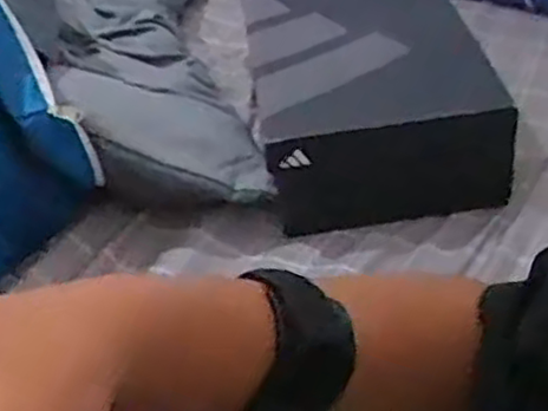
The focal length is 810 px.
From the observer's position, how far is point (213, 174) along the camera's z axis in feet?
2.45

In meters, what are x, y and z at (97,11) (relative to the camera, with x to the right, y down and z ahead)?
(-0.214, -0.235, 0.976)

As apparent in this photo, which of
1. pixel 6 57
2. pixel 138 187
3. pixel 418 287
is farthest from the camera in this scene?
pixel 138 187

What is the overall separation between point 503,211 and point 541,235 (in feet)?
0.15

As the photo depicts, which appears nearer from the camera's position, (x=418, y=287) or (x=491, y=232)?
(x=418, y=287)

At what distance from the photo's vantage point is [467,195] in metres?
0.75

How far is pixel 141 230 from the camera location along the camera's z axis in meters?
0.76

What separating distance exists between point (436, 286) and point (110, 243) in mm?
436

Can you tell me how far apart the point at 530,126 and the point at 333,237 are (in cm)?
25.6

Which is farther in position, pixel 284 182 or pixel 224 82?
pixel 224 82

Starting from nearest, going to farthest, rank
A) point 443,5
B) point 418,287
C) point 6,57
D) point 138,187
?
1. point 418,287
2. point 6,57
3. point 138,187
4. point 443,5

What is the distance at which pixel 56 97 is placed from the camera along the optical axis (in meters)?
0.72

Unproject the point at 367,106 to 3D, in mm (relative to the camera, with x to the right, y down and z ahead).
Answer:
(95, -100, 817)

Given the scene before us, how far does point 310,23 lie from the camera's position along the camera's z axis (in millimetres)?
839

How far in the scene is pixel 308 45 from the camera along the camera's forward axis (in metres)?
0.83

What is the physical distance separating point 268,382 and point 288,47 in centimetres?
58.1

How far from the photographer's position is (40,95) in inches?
27.50

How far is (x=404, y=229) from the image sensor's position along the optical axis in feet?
2.53

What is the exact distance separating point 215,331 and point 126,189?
1.630 feet

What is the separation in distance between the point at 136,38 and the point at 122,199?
253 mm

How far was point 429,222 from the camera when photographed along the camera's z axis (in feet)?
2.54

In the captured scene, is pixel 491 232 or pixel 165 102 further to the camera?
pixel 165 102

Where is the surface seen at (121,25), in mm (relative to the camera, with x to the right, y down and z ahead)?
(-182, -215, 961)
